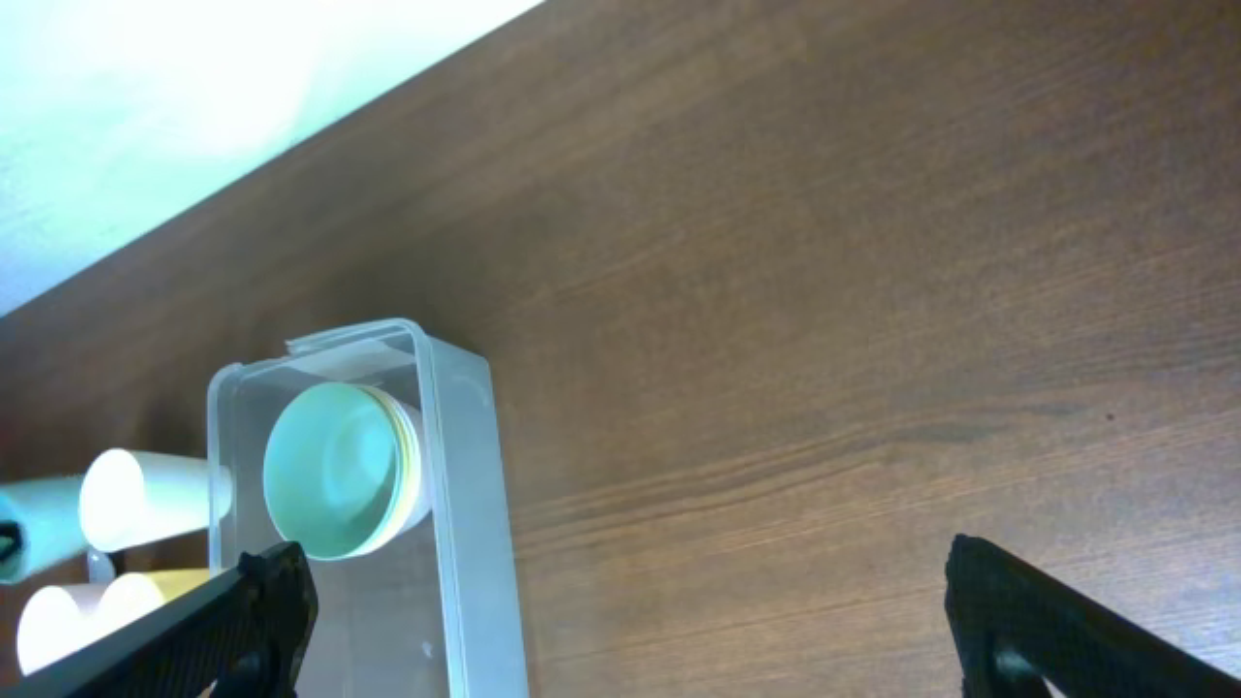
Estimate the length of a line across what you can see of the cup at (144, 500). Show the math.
Real size ≈ 7.2 cm
Edges: (144, 452), (144, 543)
Size in the image = 543 − 452 = 91 px
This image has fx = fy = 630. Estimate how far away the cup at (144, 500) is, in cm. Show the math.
Distance from the camera = focal length × real size / size in the image = 630 × 7.2 / 91 = 49.8 cm
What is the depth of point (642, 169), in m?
0.459
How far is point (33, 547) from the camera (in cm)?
51.9
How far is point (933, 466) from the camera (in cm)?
36.1
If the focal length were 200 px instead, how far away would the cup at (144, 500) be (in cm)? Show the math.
Distance from the camera = focal length × real size / size in the image = 200 × 7.2 / 91 = 15.8 cm
